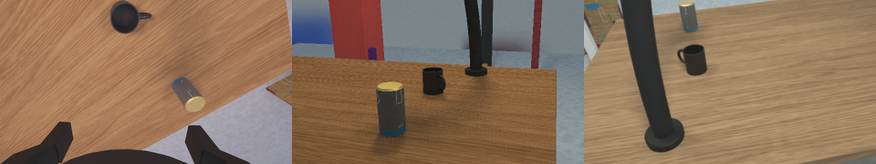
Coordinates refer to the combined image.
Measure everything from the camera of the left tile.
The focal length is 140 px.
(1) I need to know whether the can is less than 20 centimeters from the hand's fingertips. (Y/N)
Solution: N
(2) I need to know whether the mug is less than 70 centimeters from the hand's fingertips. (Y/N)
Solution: Y
